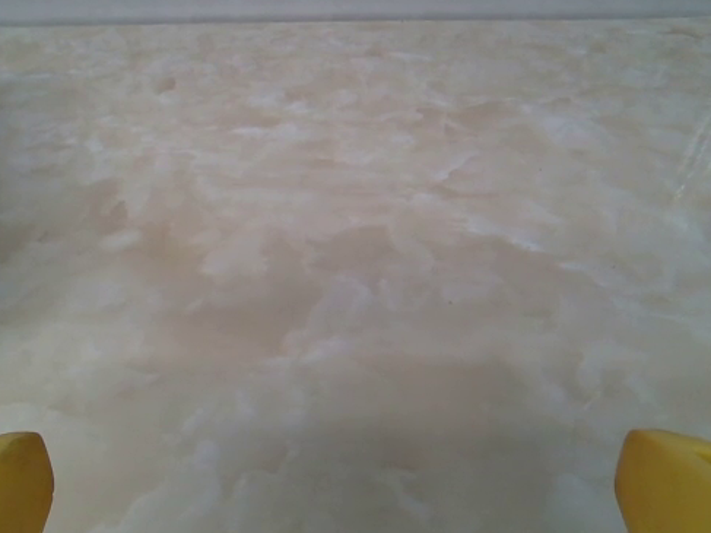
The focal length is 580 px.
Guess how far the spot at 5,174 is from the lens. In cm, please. 28.0 cm
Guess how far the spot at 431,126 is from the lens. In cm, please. 30.6 cm
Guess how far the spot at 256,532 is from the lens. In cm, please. 16.9 cm
